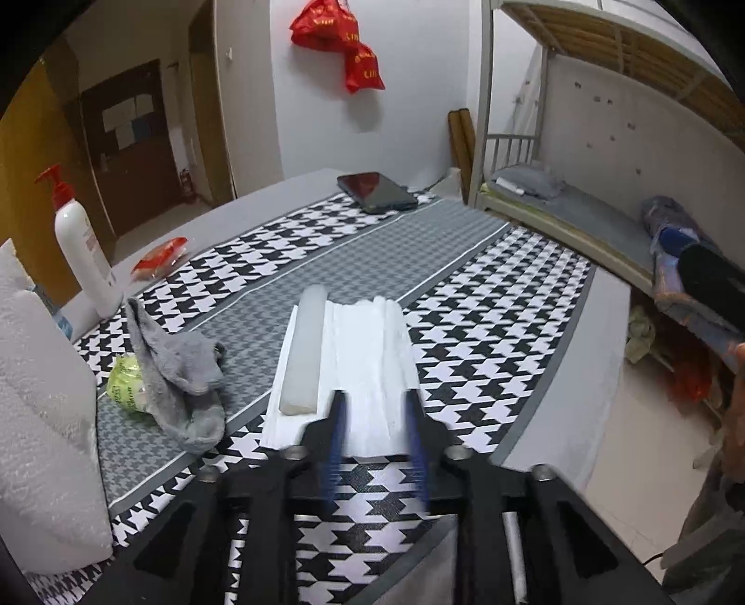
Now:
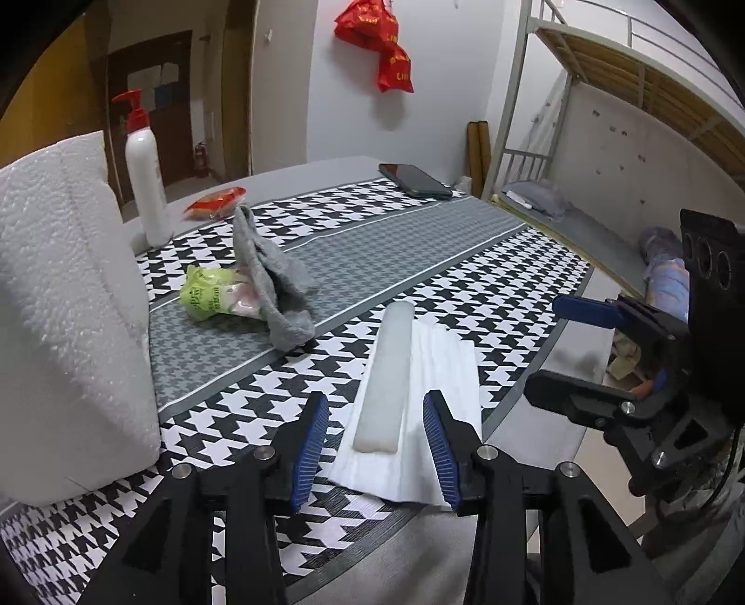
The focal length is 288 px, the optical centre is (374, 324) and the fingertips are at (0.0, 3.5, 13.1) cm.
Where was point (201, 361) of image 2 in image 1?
[135, 459]
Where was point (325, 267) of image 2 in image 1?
[251, 334]
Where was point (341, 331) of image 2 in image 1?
[256, 424]
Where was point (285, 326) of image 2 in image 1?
[182, 439]
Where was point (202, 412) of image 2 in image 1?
[139, 512]
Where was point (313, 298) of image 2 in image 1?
[231, 383]
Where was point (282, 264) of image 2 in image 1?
[172, 366]
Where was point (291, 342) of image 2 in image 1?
[196, 450]
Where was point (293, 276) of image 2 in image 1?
[196, 367]
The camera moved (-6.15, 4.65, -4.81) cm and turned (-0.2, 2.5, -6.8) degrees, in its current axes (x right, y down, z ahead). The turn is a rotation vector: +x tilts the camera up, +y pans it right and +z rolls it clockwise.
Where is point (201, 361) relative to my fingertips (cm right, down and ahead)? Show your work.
Same point in image 1: (135, 459)
Lens distortion: too large to triangulate
Depth by eye ≈ 16.9 cm
Right of the camera ≈ -11.8 cm
Down from the camera ≈ 2.5 cm
Offset = (right, down, depth) - fingertips = (-11.8, 2.5, 16.9) - (0.0, 3.5, 13.1) = (-11.8, -1.0, 3.8) cm
Would closing now pinch that exact spot? no
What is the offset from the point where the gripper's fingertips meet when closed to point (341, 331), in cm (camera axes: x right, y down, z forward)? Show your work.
Same point in image 1: (256, 424)
Lens distortion: too large to triangulate
Depth by eye ≈ 20.2 cm
Right of the camera = (x - centre x) * depth / focal length = (341 - 374) * 20.2 / 288 = -2.3 cm
Down from the camera = (y - centre y) * depth / focal length = (331 - 324) * 20.2 / 288 = 0.5 cm
Offset = (right, down, depth) - fingertips = (-2.3, 0.5, 20.2) - (0.0, 3.5, 13.1) = (-2.3, -3.0, 7.1) cm
Would closing now pinch that exact spot? no
